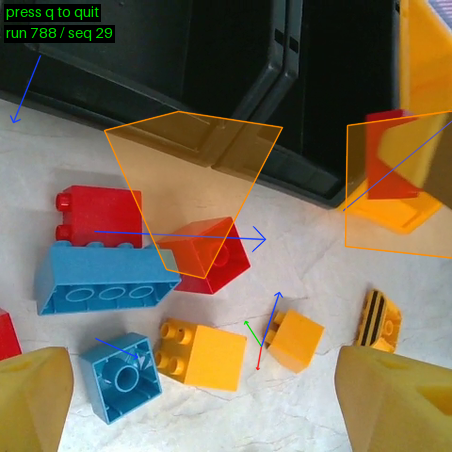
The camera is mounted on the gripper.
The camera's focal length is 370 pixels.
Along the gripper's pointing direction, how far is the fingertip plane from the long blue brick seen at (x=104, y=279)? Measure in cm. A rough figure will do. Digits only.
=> 7
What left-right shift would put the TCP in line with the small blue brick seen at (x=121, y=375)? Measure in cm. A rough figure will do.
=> 4 to the left
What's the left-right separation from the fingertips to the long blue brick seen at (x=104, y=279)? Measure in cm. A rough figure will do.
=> 4 to the left
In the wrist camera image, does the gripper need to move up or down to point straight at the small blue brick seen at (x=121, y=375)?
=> down
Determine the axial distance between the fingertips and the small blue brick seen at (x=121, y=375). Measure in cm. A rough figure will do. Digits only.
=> 7
